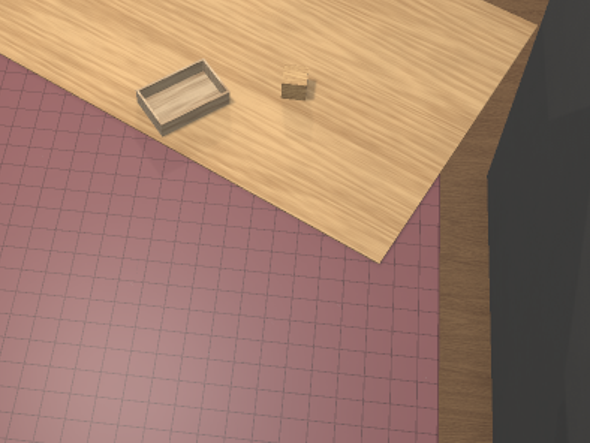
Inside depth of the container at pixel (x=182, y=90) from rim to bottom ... 0.018 m
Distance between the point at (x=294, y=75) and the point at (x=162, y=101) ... 0.143 m
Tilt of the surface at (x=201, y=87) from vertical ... 90 deg
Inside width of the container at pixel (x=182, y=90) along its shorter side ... 0.049 m
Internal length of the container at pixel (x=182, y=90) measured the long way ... 0.079 m
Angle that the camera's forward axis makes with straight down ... 31 deg
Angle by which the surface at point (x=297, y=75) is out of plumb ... 90 deg
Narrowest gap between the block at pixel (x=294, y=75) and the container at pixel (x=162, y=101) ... 0.055 m
